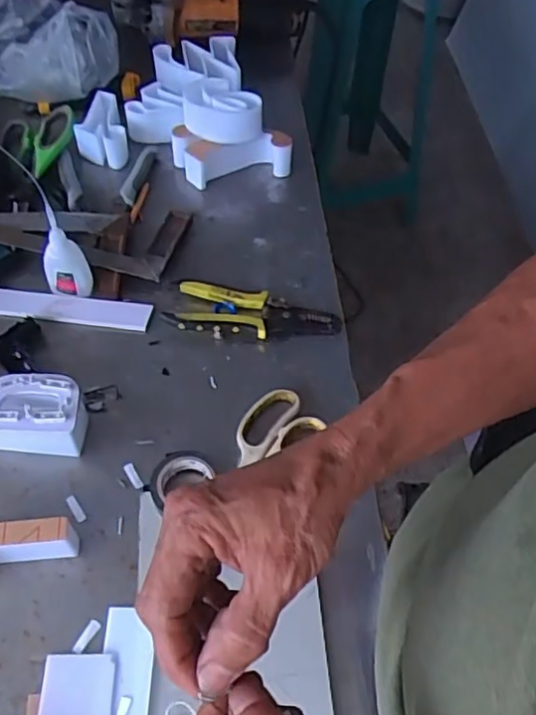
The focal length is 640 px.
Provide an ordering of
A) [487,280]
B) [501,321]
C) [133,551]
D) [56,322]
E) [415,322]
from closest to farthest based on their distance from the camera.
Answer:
[501,321], [133,551], [56,322], [415,322], [487,280]

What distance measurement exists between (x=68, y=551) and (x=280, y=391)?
0.228 meters

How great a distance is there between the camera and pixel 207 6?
872 millimetres

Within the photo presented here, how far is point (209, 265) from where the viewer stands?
0.674m

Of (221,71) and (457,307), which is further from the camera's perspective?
(457,307)

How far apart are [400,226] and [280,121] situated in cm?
102.6

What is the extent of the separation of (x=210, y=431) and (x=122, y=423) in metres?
0.080

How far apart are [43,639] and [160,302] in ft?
1.088

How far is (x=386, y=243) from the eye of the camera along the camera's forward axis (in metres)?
1.734

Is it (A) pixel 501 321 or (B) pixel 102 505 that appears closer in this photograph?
(A) pixel 501 321

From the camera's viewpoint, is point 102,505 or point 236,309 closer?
point 102,505

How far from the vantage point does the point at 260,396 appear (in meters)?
0.591

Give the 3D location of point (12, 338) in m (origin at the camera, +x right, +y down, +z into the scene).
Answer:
(-0.247, -0.018, 0.606)

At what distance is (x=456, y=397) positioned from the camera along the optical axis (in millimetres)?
346

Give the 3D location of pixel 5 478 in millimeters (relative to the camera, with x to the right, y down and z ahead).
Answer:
(-227, 105, 540)

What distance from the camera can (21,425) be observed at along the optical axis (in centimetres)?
51.7

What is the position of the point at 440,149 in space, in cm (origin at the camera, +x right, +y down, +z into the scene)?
(47.5, -57.4, 179.3)

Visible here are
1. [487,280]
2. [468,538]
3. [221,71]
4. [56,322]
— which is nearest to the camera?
[468,538]

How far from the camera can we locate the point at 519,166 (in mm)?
1822

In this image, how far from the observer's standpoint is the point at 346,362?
622 mm

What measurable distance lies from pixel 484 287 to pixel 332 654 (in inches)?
57.96

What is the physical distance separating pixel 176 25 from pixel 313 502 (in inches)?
30.50

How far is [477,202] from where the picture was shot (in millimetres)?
1815
